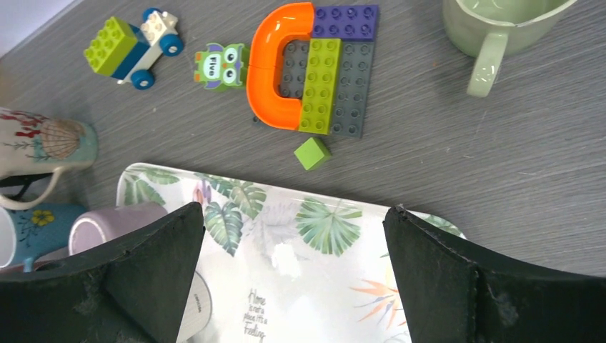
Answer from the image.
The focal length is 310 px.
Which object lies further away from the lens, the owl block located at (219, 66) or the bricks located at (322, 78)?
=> the owl block
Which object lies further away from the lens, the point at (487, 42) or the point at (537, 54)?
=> the point at (537, 54)
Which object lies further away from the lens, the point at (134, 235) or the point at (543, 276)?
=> the point at (134, 235)
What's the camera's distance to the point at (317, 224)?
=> approximately 33.4 centimeters
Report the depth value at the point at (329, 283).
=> approximately 33.0 centimeters
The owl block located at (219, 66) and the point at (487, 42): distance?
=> approximately 27.3 centimeters
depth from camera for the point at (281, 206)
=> approximately 34.9 centimeters
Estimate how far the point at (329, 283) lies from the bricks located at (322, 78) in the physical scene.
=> approximately 21.4 centimeters
